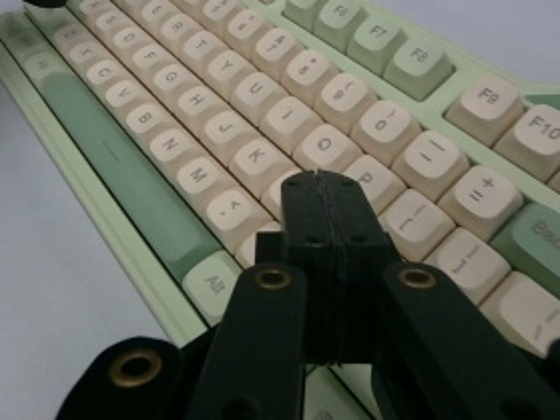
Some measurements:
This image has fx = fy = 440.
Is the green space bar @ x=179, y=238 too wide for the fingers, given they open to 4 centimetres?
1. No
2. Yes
1
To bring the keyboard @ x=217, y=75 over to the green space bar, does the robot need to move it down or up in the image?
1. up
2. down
2
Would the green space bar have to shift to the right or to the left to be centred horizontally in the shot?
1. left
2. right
2
